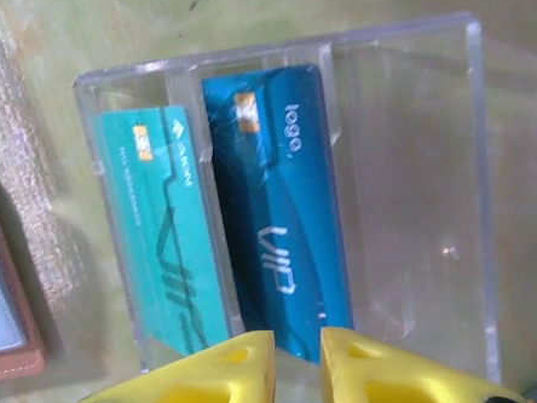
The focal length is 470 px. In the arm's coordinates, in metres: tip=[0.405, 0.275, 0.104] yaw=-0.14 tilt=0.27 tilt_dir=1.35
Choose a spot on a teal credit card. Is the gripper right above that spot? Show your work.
Teal credit card: at (152, 174)
Where the gripper would land: (293, 272)
Gap right in the image ≈ -0.042 m
Gap up in the image ≈ 0.025 m
Image right, in the arm's axes = (cos(yaw), sin(yaw)) = (cos(-0.14), sin(-0.14)) = (0.990, -0.140)
Image up, in the arm's axes = (-sin(yaw), cos(yaw)) = (0.140, 0.990)
Move = gap right · image right + gap up · image up = -0.042 · (0.990, -0.140) + 0.025 · (0.140, 0.990) = (-0.038, 0.031) m
New position = tip + move = (0.405, 0.275) + (-0.038, 0.031) = (0.367, 0.306) m
Length of the move = √((-0.038)² + 0.031²) = 0.049 m
Lined up (within 0.02 m)? 0.049 ≥ 0.02, so no
